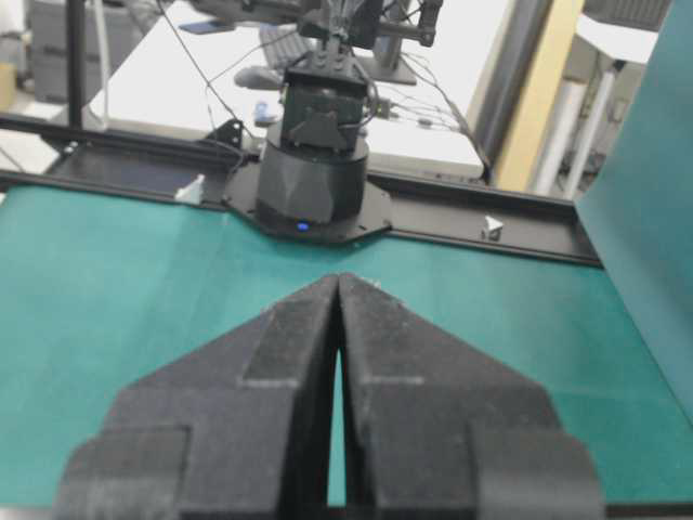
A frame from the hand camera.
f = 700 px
Q1. What's the additional depth of pixel (x=577, y=42) compared with pixel (x=80, y=119), in centimetres?
A1. 95.5 cm

Q2. What's the depth of pixel (x=644, y=296) in this frame, in centimetres?
A2. 72.3 cm

Q3. Figure out the depth difference between pixel (x=513, y=85) and the closer pixel (x=461, y=238)
Report lengths in centimetres.
A3. 98.1 cm

